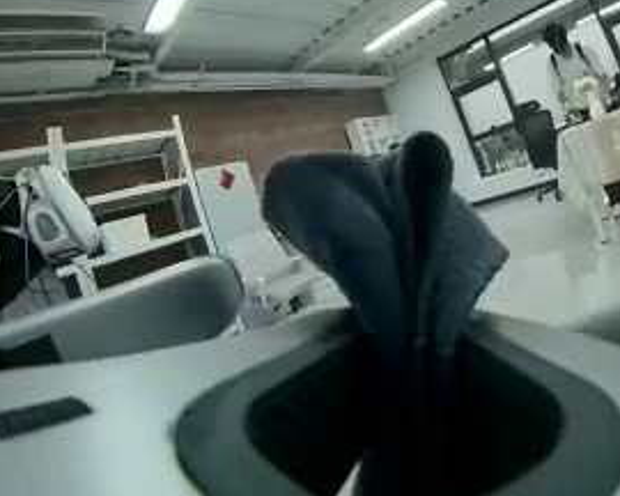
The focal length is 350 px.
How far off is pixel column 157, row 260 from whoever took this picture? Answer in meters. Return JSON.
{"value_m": 3.28}
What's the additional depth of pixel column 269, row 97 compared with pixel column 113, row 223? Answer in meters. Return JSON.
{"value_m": 1.64}
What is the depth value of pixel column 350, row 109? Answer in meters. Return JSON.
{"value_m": 4.99}
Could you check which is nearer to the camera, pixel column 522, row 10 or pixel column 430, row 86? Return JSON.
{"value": "pixel column 522, row 10"}
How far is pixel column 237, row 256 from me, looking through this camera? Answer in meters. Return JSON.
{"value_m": 2.90}
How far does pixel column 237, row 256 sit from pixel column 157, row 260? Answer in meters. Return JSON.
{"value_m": 0.90}
